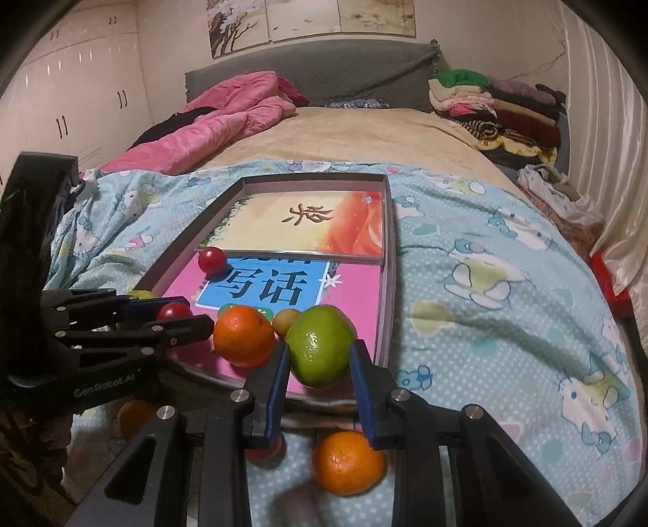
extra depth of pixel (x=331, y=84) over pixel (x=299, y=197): 43.6 in
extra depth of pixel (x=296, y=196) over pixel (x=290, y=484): 8.5 in
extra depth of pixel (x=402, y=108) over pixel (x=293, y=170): 37.1 in
